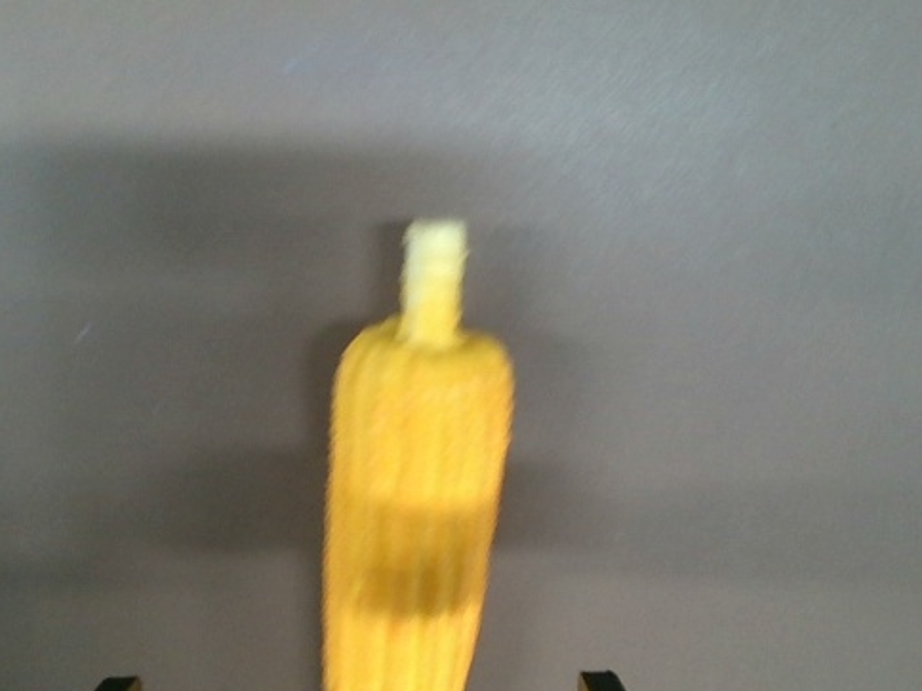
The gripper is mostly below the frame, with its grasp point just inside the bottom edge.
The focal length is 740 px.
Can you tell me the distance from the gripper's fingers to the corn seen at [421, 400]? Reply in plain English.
The Euclidean distance from the gripper fingertips to the corn is 2.7 inches.

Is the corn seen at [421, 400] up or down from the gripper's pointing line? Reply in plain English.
In the gripper's own frame, the vertical direction toward the corn seen at [421, 400] is up.

